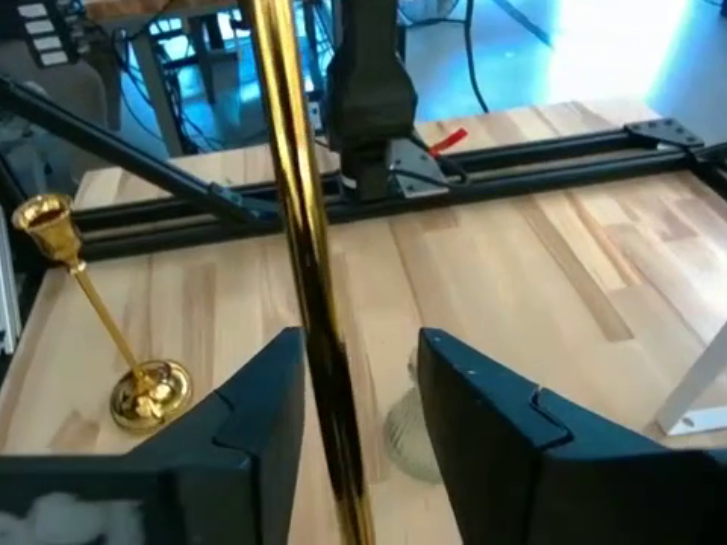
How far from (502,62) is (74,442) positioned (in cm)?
285.2

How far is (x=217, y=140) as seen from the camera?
2236mm

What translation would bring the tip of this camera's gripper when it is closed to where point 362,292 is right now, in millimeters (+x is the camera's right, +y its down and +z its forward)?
(-3, 2, 359)

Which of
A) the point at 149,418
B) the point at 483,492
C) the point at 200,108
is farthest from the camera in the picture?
the point at 200,108

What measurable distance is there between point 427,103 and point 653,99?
1.038 metres

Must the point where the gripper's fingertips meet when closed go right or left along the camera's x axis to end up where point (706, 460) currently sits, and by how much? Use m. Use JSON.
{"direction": "right", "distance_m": 0.024}

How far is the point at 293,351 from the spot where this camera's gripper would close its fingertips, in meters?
0.025

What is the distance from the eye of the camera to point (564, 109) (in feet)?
2.220

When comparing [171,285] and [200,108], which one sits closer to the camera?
[171,285]

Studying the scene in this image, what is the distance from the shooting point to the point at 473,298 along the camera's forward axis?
1.501ft

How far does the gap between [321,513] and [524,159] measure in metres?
0.443

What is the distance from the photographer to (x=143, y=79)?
1392 millimetres

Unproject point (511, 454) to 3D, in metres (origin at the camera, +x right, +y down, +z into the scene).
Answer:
(0.019, 0.024, 0.066)

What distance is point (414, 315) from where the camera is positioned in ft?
1.466

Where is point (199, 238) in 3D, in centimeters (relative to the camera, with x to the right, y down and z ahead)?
(-17.7, -3.7, 51.8)

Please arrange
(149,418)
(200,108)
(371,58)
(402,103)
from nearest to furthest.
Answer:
(149,418)
(371,58)
(402,103)
(200,108)

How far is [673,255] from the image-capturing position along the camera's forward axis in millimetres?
488

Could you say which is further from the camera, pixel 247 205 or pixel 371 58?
pixel 247 205

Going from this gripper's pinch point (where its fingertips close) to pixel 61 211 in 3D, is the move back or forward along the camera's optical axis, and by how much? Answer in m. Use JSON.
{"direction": "forward", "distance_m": 0.157}

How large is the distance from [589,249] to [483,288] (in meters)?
0.120

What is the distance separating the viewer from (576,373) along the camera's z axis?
1.315 ft

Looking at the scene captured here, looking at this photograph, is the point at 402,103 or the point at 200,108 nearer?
the point at 402,103

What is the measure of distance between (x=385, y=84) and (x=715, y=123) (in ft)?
7.748

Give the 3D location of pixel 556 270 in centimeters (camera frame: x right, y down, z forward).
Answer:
(18.1, -0.2, 47.9)

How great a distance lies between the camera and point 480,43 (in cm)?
292.1

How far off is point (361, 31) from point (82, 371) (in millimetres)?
374

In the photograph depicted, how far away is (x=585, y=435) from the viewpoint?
64mm
